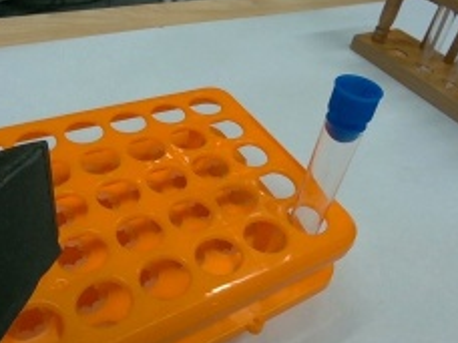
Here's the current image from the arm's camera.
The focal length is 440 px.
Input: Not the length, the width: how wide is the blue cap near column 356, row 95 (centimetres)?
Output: 1.5
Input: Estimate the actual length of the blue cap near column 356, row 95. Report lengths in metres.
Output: 0.022
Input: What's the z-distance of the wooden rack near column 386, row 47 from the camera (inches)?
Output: 16.7
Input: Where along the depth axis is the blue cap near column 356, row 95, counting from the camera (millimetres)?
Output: 142
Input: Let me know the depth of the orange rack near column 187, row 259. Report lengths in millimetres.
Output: 162
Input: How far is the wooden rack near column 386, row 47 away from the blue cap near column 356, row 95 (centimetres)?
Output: 31.4
